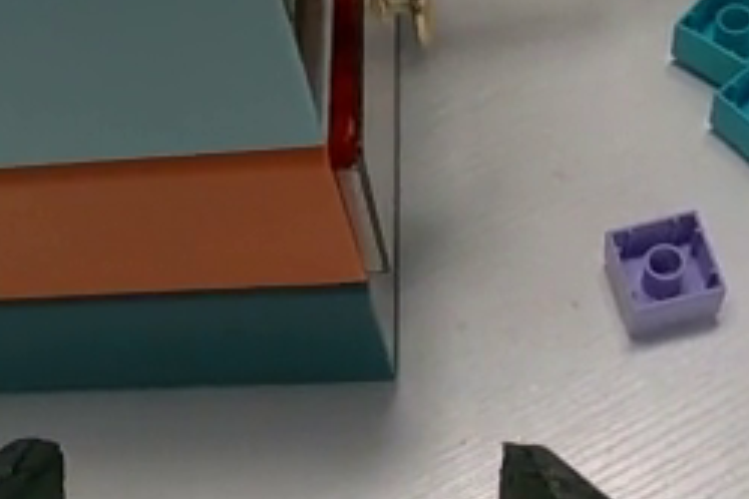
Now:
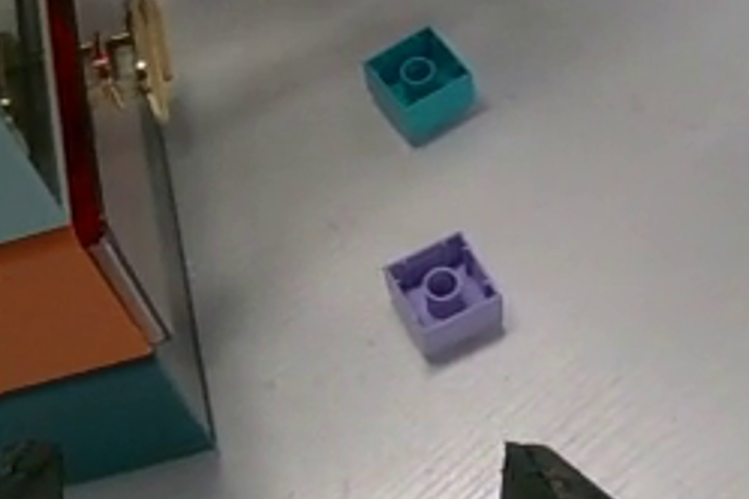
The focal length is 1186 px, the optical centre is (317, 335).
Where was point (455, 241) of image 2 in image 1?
[688, 220]
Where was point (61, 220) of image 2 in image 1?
[318, 139]
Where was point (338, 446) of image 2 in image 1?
[520, 404]
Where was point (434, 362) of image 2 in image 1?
[637, 340]
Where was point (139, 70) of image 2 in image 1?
out of view
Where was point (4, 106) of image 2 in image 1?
[290, 12]
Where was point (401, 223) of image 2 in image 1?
[634, 187]
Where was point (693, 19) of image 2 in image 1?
out of view
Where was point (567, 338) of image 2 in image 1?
out of view
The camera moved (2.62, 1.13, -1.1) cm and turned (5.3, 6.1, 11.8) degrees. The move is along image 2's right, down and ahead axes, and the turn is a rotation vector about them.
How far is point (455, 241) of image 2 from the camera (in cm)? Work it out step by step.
Same point in image 1: (688, 220)
Lens distortion: small
Without the rotation = (688, 220) rotated by (-5.3, -6.1, -11.8) degrees = (533, 273)
Disparity in x = 533 - 455 = 78 px
Pixels from centre = 533 - 317 = 216 px
Depth = (focal length · move right - pixels from centre · move ahead) / disparity = (1186 · 2.62 - 216 · (-1.1)) / 78 = (3107.32 - (-237.6)) / 78 = 3344.92 / 78 = 42.9 cm
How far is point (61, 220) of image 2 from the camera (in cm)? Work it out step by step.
Same point in image 1: (318, 139)
Lens distortion: small
Without the rotation = (318, 139) rotated by (-5.3, -6.1, -11.8) degrees = (164, 266)
Disparity in x = 164 - 61 = 103 px
Pixels from centre = 164 - 317 = -153 px
Depth = (focal length · move right - pixels from centre · move ahead) / disparity = (1186 · 2.62 - (-153) · (-1.1)) / 103 = (3107.32 - 168.3) / 103 = 2939.02 / 103 = 28.5 cm
